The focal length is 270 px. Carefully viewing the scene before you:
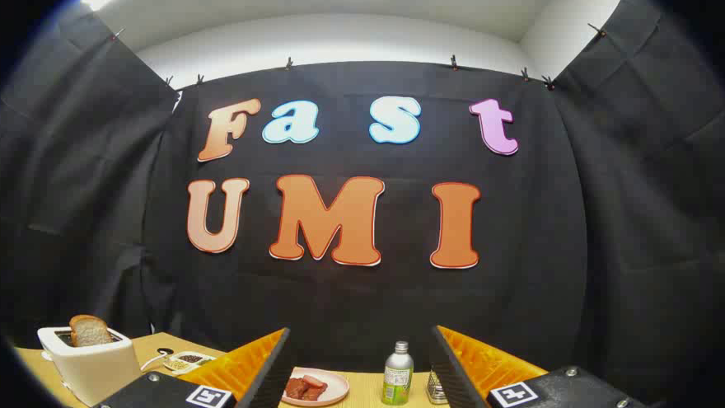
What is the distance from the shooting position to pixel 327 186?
35.84 inches

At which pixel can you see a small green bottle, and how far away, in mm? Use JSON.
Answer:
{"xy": [397, 376], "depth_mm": 440}

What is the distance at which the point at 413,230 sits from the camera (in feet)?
2.741

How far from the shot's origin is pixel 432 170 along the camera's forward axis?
2.944 ft

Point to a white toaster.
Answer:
[91, 369]

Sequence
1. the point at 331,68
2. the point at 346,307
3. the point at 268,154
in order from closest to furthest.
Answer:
the point at 346,307 < the point at 268,154 < the point at 331,68

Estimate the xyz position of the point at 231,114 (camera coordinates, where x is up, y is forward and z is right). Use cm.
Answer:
(48.7, 108.7, -60.5)

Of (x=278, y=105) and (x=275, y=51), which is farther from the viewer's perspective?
(x=275, y=51)

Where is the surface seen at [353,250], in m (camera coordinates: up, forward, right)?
(-0.164, 0.827, -0.027)

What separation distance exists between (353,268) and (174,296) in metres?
0.790

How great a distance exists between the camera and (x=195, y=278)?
0.871 m

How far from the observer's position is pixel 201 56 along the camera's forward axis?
1.432m

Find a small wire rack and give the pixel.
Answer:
(437,388)

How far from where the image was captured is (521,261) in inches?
30.23

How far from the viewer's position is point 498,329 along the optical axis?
27.63 inches

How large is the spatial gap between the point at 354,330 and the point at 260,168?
0.735 m

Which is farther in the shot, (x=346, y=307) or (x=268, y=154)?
(x=268, y=154)

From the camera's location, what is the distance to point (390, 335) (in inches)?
28.85

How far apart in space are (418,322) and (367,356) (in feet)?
0.675

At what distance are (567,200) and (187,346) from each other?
58.15 inches
